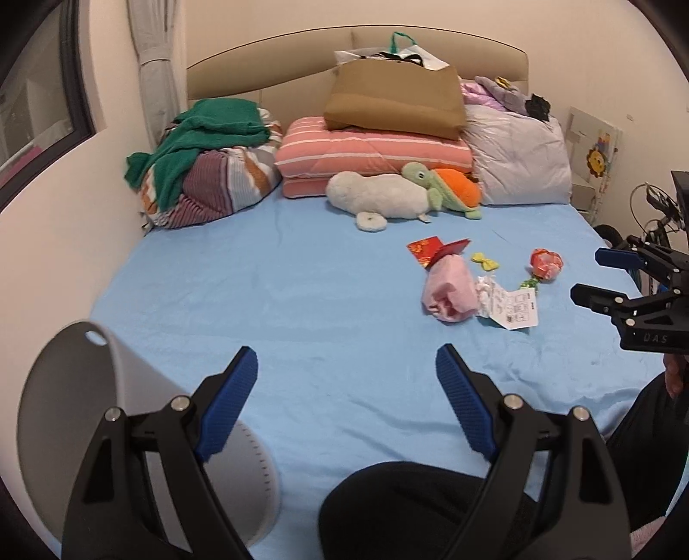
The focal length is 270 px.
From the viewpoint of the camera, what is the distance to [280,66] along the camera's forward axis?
0.87m

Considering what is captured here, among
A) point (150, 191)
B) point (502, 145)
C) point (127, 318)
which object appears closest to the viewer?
point (127, 318)

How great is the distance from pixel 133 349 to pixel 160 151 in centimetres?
74.7

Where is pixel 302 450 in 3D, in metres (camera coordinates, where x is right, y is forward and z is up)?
(-0.063, 0.321, -0.246)

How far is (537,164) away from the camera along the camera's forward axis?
631mm

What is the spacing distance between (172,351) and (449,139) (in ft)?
3.06

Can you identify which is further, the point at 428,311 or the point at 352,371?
the point at 428,311

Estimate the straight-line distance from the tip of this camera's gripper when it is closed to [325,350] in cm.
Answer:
32.5

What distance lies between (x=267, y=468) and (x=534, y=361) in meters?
0.47

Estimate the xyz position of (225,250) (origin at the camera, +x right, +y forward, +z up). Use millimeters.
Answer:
(-335, 674, 81)

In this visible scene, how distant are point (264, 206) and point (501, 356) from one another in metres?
0.78

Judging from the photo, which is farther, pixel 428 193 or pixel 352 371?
pixel 428 193

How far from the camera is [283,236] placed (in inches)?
27.03

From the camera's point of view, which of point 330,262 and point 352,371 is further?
point 330,262

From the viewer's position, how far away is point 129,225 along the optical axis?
751mm

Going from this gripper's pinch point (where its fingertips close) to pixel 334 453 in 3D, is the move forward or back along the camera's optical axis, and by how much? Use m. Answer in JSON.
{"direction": "forward", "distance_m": 0.185}

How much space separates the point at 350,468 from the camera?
0.983 ft

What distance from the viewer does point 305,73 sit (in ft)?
2.97

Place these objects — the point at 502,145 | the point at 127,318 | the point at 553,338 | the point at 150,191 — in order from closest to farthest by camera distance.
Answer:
the point at 553,338
the point at 127,318
the point at 502,145
the point at 150,191

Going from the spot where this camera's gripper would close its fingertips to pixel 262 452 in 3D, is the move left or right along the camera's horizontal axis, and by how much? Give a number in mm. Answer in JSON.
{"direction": "left", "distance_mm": 110}

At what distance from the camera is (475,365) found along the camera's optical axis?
1.281 feet

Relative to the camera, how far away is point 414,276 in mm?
543

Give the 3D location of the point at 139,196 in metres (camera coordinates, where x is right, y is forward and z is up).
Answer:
(-0.839, 0.791, 0.339)

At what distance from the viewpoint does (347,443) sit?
0.33 metres

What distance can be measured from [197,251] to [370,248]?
19.80 inches

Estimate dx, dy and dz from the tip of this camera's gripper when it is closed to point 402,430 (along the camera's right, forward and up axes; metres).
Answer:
(0.081, 0.202, -0.183)

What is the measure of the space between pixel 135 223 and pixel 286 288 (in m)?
0.79
